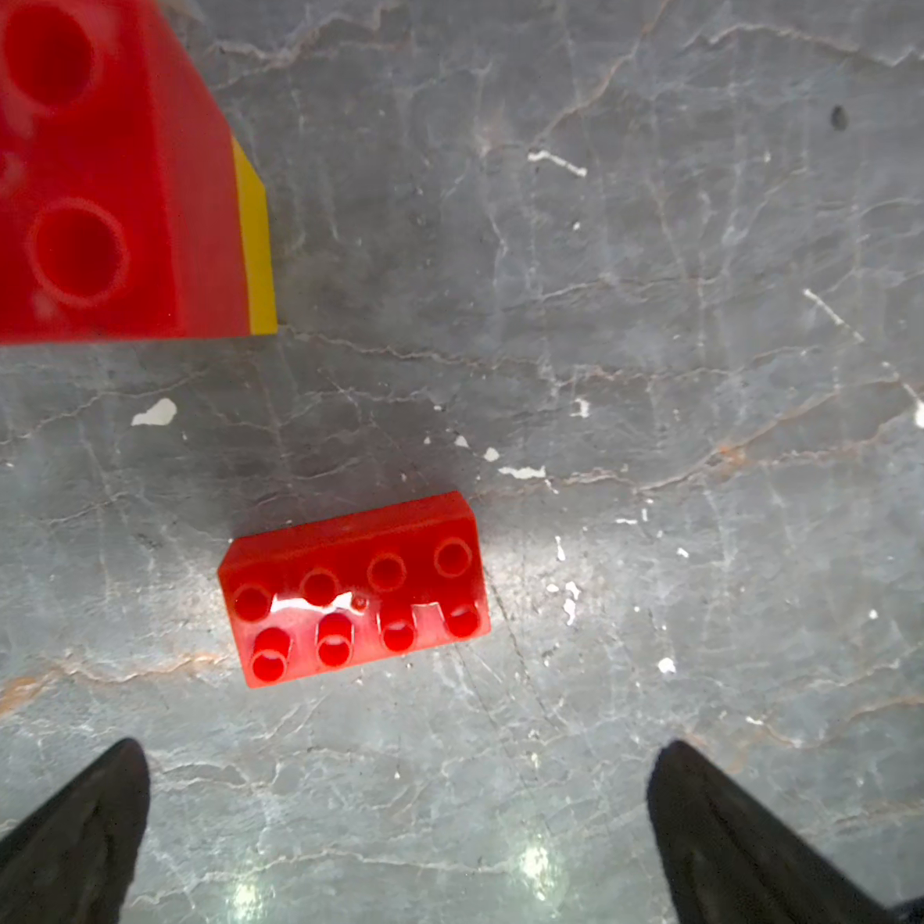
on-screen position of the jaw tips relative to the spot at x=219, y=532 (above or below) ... below
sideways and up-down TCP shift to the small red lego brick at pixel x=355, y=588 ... left 1 centimetre, up 0 centimetres
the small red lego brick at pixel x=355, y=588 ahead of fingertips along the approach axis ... 4 centimetres
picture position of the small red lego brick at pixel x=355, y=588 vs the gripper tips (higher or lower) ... higher
